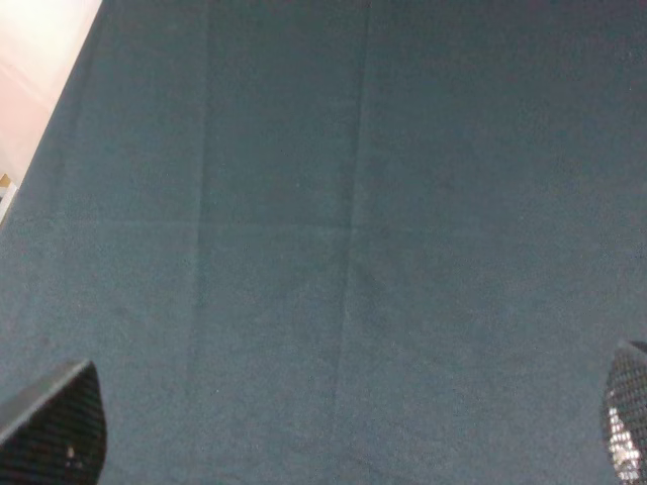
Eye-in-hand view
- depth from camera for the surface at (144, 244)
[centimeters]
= 41.9
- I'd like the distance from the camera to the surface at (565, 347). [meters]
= 0.379
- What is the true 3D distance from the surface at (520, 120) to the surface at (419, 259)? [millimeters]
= 146
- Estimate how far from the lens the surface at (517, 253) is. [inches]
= 16.2
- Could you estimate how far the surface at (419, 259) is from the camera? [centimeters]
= 41.1
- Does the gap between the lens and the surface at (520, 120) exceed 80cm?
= No
